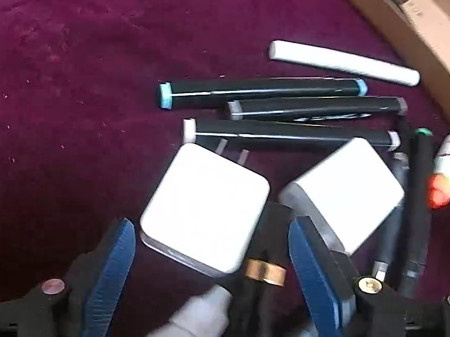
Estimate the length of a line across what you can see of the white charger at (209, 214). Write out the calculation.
Real size: about 4.6 cm
Opposite edges: (156, 187), (251, 235)
Apparent size = sqrt((251 - 156)^2 + (235 - 187)^2) = 106 px
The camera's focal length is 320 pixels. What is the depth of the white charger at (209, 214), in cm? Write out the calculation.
Depth = focal length * real size / apparent size = 320 * 4.6 / 106 = 13.9 cm
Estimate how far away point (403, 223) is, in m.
0.171
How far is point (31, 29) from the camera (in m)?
0.197
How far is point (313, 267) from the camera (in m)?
0.086
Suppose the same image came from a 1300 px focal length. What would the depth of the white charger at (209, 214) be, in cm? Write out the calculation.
Depth = focal length * real size / apparent size = 1300 * 4.6 / 106 = 56.4 cm
